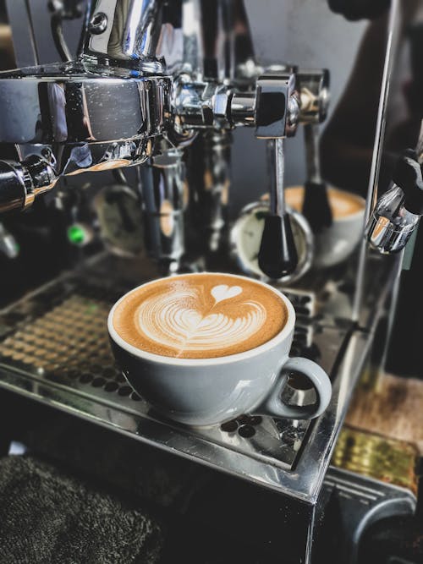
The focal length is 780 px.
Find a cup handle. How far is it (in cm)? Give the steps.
Location: (293, 410)
Endpoints: (263, 414), (325, 372)
Size in the image = √((325 - 263)² + (414 - 372)²) = 75 px
True size ≈ 4.1 cm
Distance = focal length · true size / size in the image = 780 · 4.1 / 75 = 42.6 cm
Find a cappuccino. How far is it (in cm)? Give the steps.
Location: (200, 316)
Endpoints: (112, 320), (286, 313)
Size in the image = √((286 - 112)² + (320 - 313)²) = 174 px
True size ≈ 10.2 cm
Distance = focal length · true size / size in the image = 780 · 10.2 / 174 = 45.7 cm
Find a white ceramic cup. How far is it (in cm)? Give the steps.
Location: (221, 377)
Endpoints: (124, 374), (329, 382)
Size in the image = √((329 - 124)² + (382 - 374)²) = 205 px
True size ≈ 11.1 cm
Distance = focal length · true size / size in the image = 780 · 11.1 / 205 = 42.2 cm
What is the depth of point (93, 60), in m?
0.44
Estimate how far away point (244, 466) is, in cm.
43.8
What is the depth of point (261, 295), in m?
0.48
